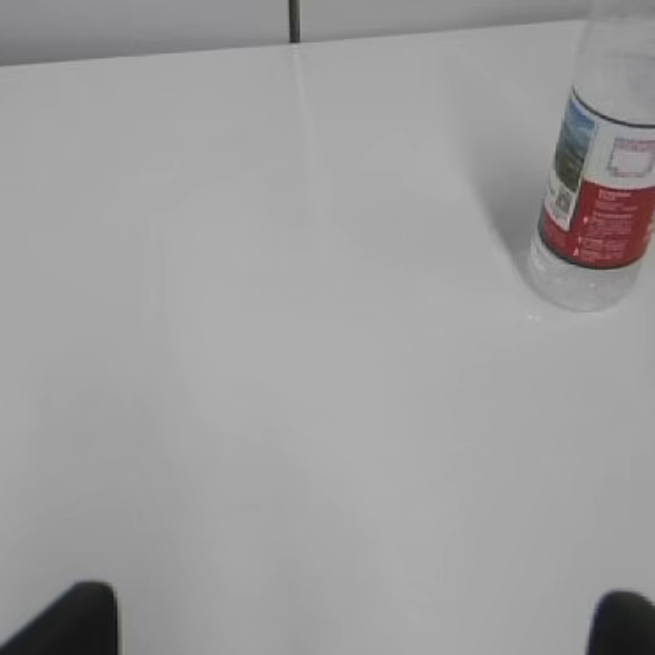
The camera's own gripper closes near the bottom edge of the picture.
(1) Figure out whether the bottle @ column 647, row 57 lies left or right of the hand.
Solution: right
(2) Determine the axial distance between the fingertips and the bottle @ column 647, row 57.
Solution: 33.5cm
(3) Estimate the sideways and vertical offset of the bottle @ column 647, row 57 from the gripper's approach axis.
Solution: right 13.5cm, then up 7.3cm
